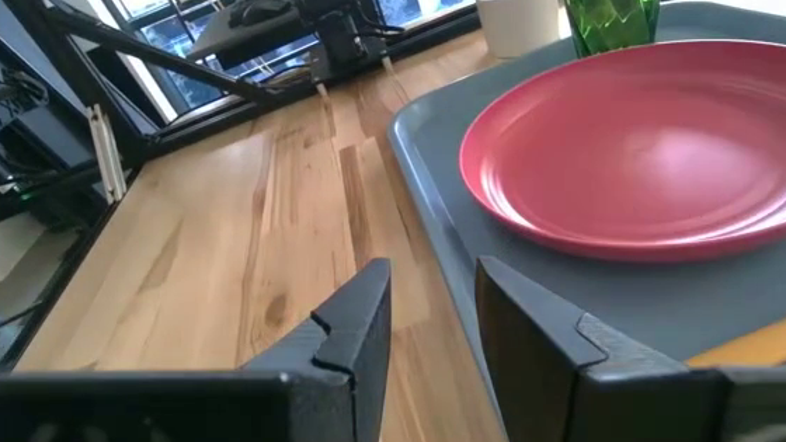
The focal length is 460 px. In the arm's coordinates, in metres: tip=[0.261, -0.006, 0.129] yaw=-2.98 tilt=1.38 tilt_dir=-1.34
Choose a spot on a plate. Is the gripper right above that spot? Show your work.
Plate: at (660, 141)
Where the gripper would land: below the picture
Error right in the picture: about 0.152 m
Error up in the picture: about 0.221 m
Picture right, in the arm's axes = (cos(yaw), sin(yaw)) = (cos(-2.98), sin(-2.98)) = (-0.987, -0.161)
Picture up, in the arm's axes = (-sin(yaw), cos(yaw)) = (0.161, -0.987)
Move = error right * picture right + error up * picture up = 0.152 * (-0.987, -0.161) + 0.221 * (0.161, -0.987) = (-0.114, -0.243) m
Goal = tip + move = (0.261, -0.006) + (-0.114, -0.243) = (0.147, -0.249) m
Length of the move = sqrt((-0.114)^2 + (-0.243)^2) = 0.268 m
Lined up (within 0.02 m)? 0.268 >= 0.02, so no
